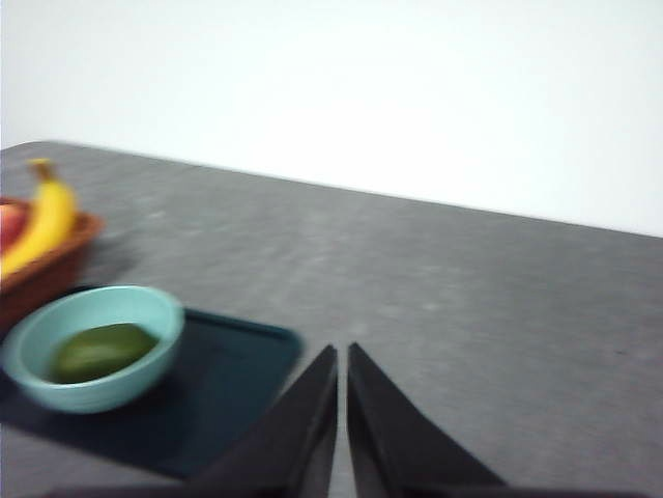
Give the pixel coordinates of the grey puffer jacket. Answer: I don't see a grey puffer jacket.
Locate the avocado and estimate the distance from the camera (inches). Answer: (99,351), 14.0 inches
